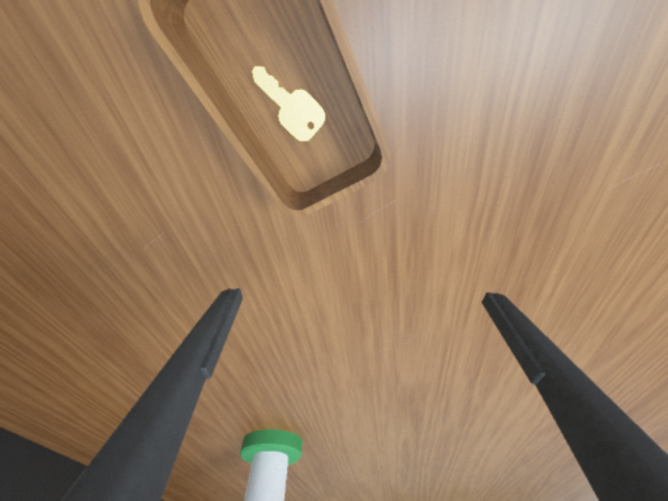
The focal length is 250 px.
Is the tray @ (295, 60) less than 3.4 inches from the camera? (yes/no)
no

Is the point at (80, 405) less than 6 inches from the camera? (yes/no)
no

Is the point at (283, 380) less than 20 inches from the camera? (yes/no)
yes

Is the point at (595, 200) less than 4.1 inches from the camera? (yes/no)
no

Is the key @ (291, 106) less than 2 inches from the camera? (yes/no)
no

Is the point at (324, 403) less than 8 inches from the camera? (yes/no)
no

